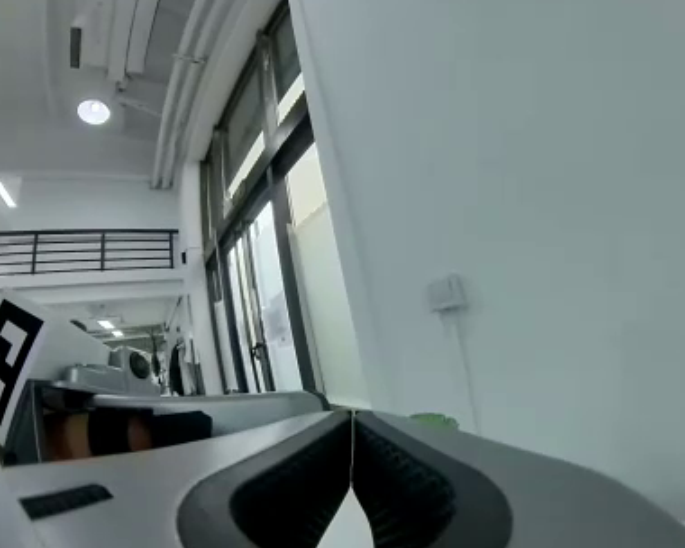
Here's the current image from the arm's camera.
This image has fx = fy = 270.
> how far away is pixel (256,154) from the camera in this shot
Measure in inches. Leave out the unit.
103.3
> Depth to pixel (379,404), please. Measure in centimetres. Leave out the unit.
86.5
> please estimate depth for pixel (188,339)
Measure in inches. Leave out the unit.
146.3
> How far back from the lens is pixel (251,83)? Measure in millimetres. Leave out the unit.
2965
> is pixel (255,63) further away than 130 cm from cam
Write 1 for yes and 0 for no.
1
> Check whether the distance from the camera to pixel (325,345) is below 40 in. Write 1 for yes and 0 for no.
0
